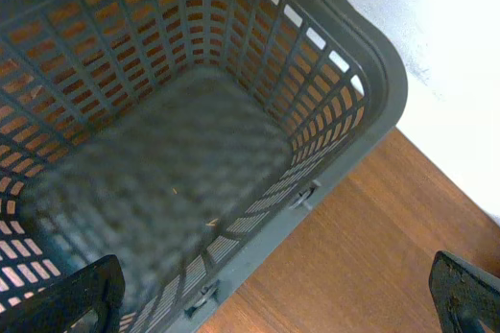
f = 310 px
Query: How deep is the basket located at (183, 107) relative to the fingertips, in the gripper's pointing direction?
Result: 0.41 m
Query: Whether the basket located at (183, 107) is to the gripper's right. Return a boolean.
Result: false
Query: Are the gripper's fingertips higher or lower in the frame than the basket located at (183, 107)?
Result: lower
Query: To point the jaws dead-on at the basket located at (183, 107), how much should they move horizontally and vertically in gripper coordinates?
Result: 0.15 m to the left and 0.07 m down
